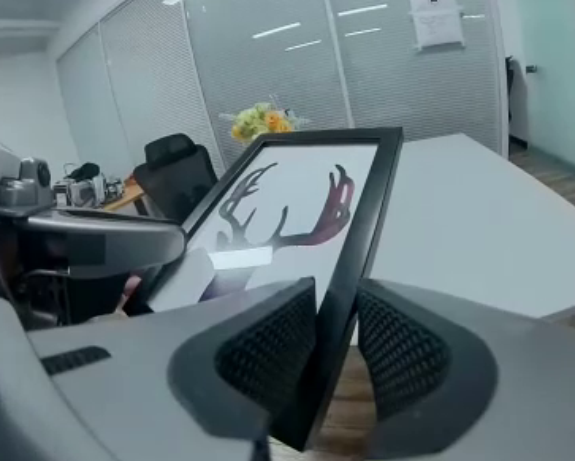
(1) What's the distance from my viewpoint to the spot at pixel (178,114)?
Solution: approx. 1873 millimeters
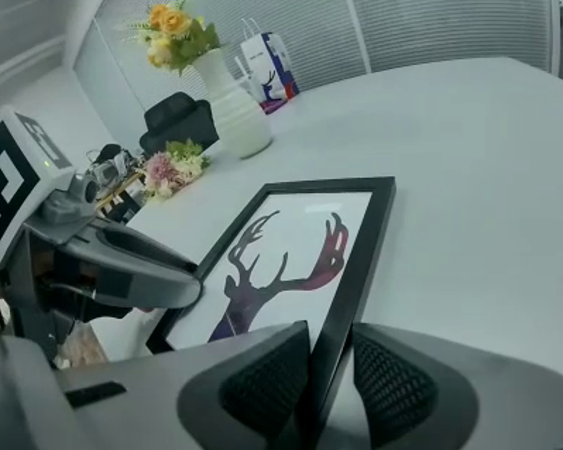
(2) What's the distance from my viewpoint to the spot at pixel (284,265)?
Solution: approx. 154 millimeters
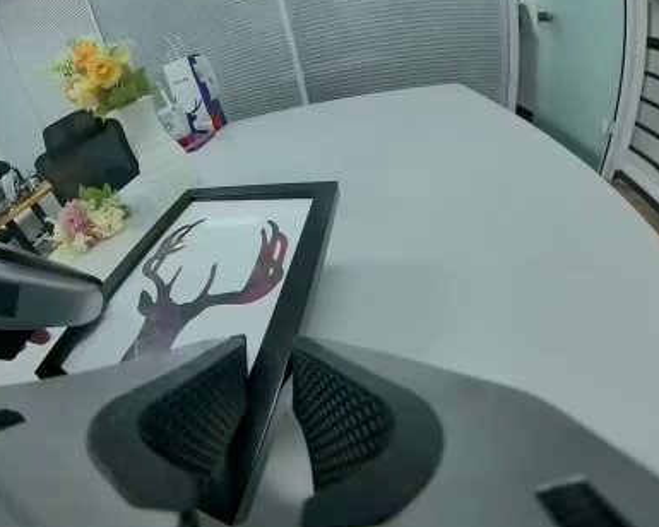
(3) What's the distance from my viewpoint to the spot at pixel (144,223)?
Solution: approx. 393 millimeters
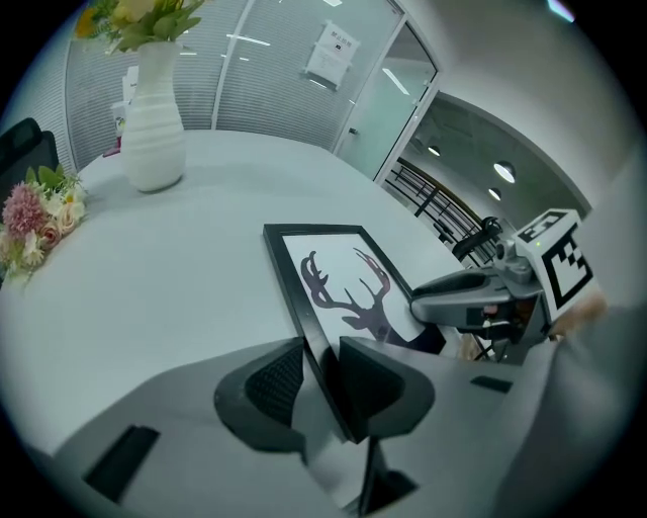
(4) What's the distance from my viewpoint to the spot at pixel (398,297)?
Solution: approx. 161 millimeters
